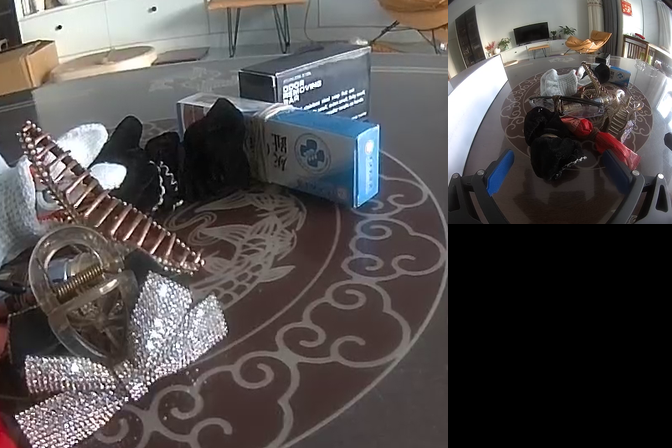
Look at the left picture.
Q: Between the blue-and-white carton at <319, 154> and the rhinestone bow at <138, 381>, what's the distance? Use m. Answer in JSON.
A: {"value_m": 0.166}
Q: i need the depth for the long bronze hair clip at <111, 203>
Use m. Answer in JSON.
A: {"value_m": 0.256}
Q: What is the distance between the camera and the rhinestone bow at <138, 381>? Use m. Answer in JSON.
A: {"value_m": 0.191}
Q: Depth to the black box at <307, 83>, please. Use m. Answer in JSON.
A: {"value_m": 0.347}
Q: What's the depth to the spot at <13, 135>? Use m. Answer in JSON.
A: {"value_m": 0.489}
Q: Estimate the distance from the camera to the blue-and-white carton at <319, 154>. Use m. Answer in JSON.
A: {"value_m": 0.292}
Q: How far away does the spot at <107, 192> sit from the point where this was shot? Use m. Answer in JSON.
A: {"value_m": 0.261}
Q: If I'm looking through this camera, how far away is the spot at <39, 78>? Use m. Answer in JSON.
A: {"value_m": 2.838}
